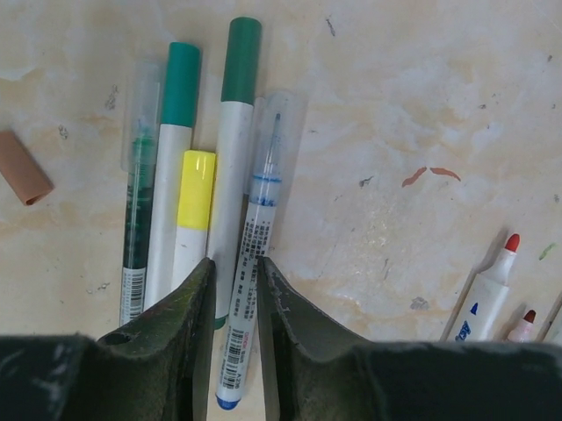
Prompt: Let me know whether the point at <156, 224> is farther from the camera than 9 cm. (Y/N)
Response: Y

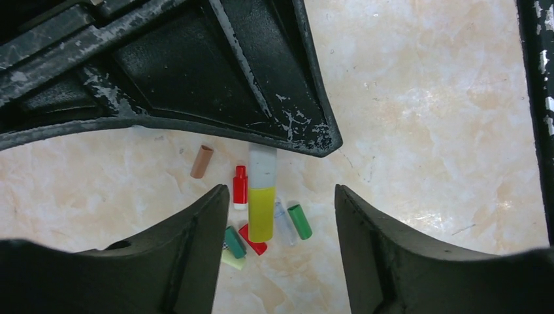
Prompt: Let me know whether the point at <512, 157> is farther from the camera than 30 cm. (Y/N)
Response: N

